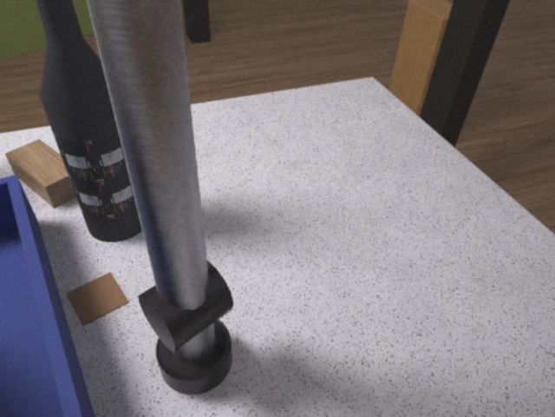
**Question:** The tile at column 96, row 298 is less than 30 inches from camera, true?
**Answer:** Yes

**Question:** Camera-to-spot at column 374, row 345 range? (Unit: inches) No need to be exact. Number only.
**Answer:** 18

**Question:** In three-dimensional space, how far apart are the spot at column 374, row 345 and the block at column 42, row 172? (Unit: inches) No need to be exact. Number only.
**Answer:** 18

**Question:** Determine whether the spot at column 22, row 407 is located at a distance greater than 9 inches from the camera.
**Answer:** Yes

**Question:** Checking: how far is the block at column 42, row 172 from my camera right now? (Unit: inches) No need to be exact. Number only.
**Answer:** 23

